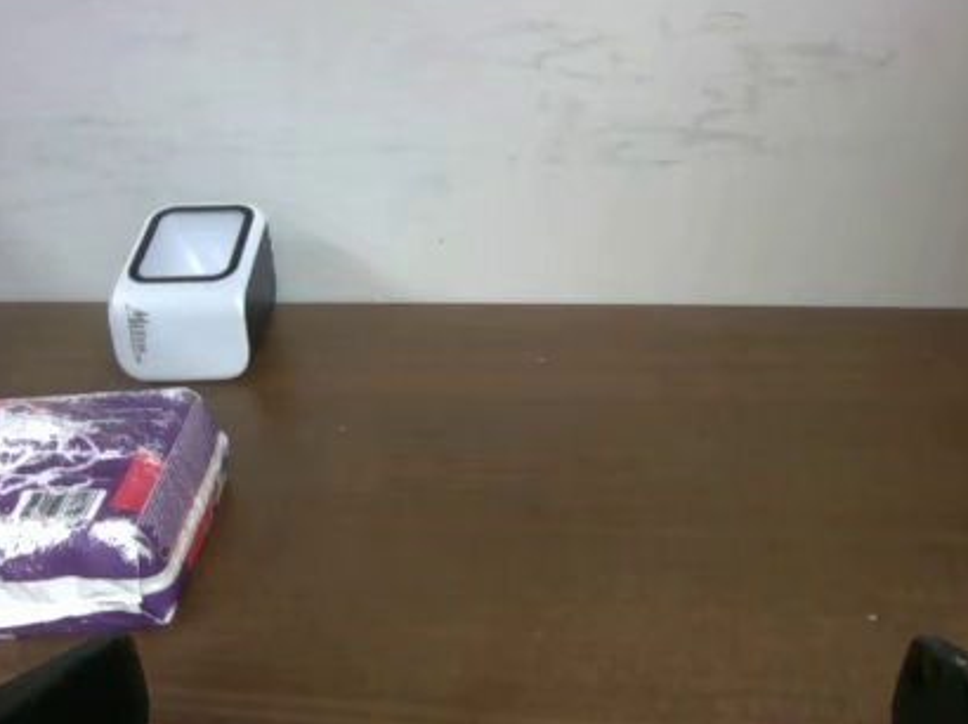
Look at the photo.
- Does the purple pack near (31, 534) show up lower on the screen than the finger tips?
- No.
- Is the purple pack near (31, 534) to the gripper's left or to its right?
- With respect to the fingers, the purple pack near (31, 534) is located on the left.
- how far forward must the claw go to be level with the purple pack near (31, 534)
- Measured along the approach axis, the fingertips are short of the purple pack near (31, 534) by 17.6 cm.
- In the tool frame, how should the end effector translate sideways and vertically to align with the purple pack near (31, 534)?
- In the gripper frame, pointing the fingers straight at the purple pack near (31, 534) calls for a shift of 19.1 cm left and 10.3 cm down.
